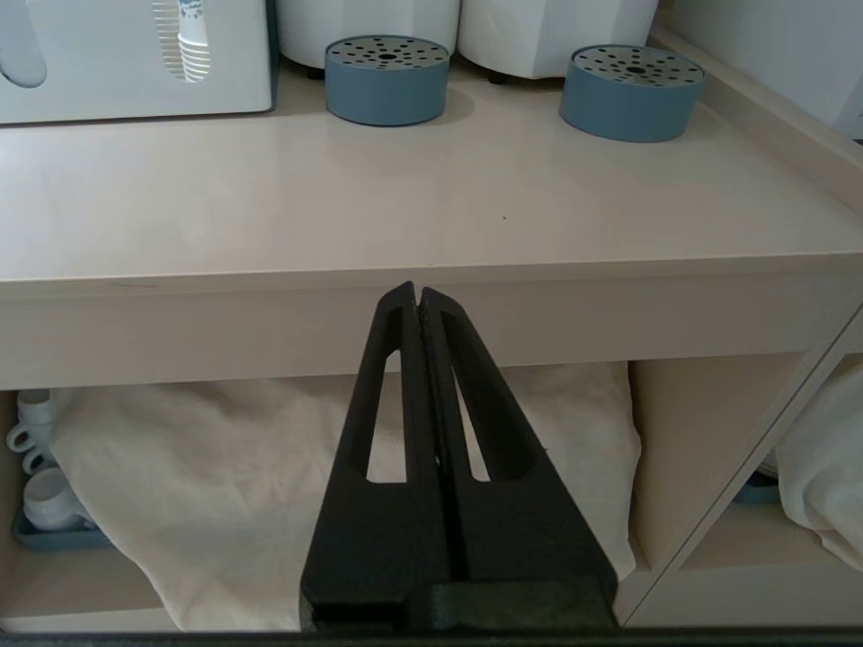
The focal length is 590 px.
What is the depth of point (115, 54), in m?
0.50
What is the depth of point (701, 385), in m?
0.61
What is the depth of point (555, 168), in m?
0.47
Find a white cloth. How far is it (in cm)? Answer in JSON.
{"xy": [859, 447], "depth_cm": 71.0}
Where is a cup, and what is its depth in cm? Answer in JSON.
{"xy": [53, 509], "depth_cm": 70.0}
